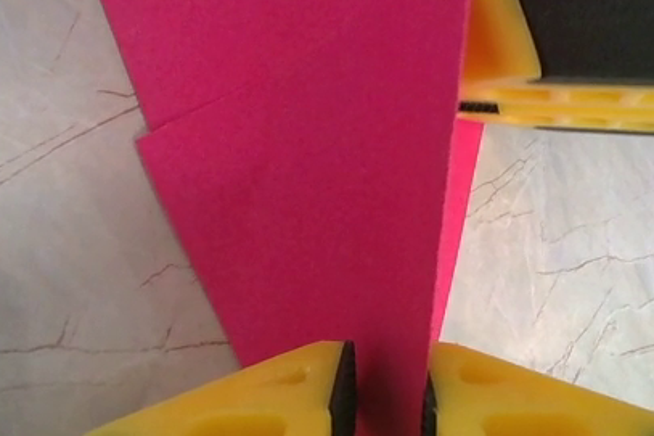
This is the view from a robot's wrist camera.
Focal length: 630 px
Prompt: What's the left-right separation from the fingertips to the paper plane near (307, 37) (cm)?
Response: left 1.1

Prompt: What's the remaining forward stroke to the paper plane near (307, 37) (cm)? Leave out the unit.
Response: 2.4

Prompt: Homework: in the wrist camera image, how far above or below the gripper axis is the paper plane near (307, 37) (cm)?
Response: up 4.4

